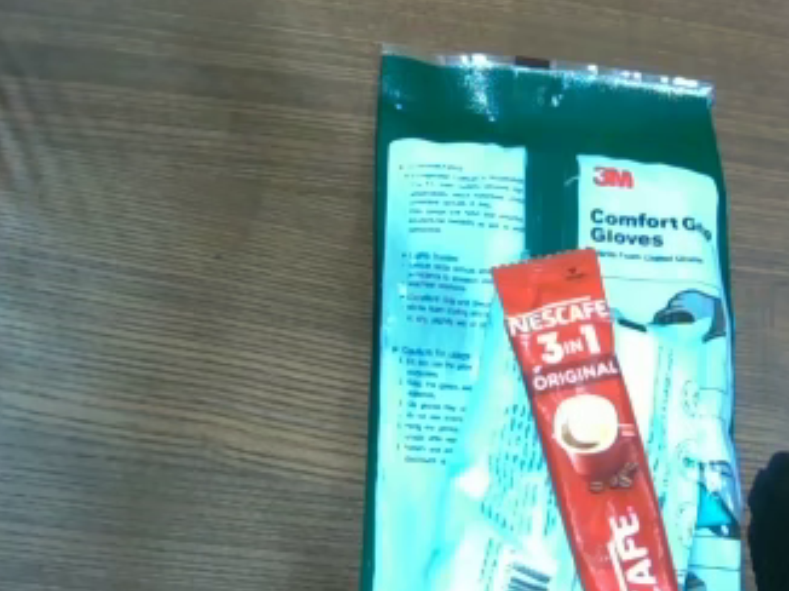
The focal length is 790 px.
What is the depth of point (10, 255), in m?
0.28
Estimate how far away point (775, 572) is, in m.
0.09
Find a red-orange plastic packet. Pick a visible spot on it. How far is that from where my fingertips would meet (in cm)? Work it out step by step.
Where the fingertips would meet: pixel (343, 501), depth ≈ 9.5 cm
Red-orange plastic packet: pixel (550, 289), depth ≈ 23.8 cm
Ahead = object depth − fingertip depth = 23.8 − 9.5 = 14.3 cm
Right of the fingertips ≈ 6.1 cm
Down from the fingertips ≈ -1.4 cm
Straight-line distance = √(ahead² + right² + down²) = √(14.3² + 6.1² + (-1.4)²) = 15.6 cm
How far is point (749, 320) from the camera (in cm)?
29.9
